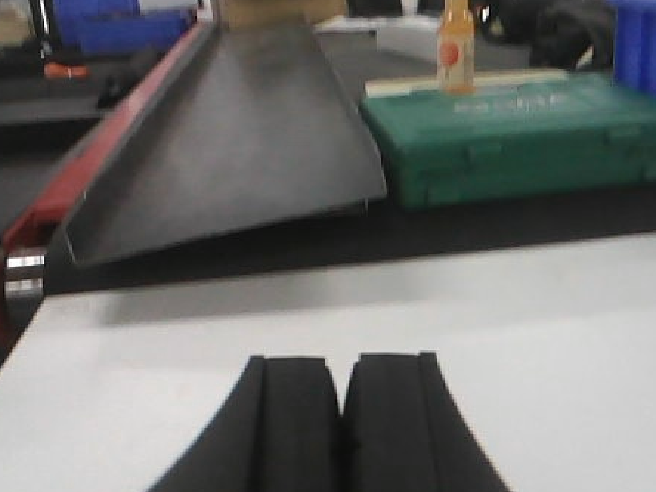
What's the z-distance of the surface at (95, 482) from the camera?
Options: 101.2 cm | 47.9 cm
47.9 cm

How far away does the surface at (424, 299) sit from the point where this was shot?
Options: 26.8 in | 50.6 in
26.8 in

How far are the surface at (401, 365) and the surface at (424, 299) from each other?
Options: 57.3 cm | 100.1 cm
57.3 cm

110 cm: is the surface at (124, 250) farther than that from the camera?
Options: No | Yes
No

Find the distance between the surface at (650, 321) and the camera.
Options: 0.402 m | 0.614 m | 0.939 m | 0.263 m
0.614 m

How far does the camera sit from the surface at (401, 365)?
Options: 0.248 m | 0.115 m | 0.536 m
0.115 m

